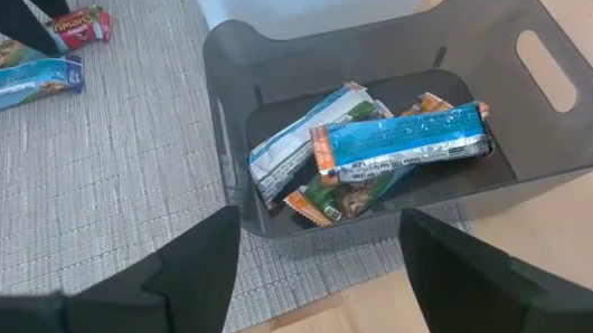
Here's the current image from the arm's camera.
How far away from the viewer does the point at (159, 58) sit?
0.305 meters
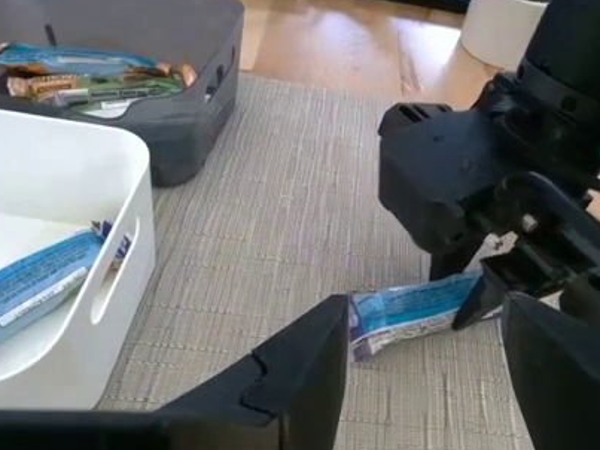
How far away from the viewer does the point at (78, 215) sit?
0.310 meters
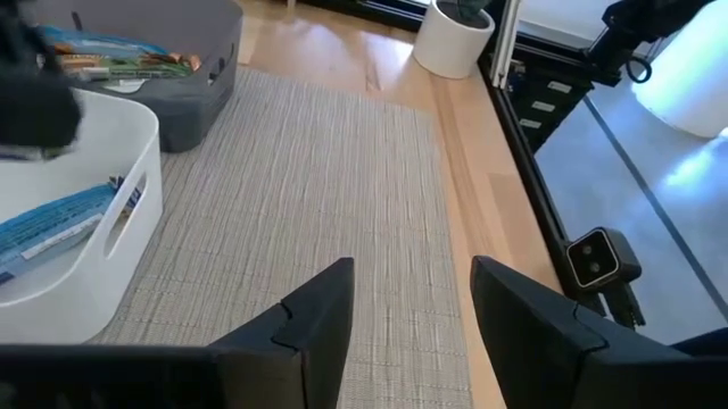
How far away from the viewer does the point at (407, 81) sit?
0.502 meters
